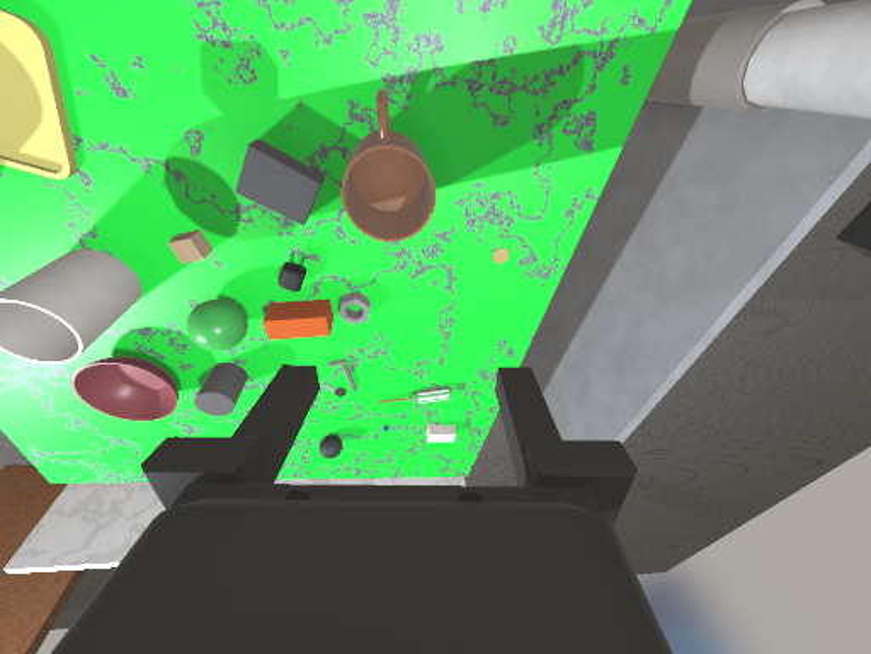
Are your fingers closer to the block located at (279,181) or the cube located at (191,246)?
block
With 0.2 m more along my pointing direction, would I still be short of the nut located at (352,314)? True or false?
True
Looking down the gripper's axis, how far ahead of the tips is the mug located at (388,183)? In metres, please. Roughly is fine. Number only.
0.32
how much to nudge the hand left or right for the ball located at (216,326)
In metres, please. Roughly is fine. Number only. Positive means right.
-0.25
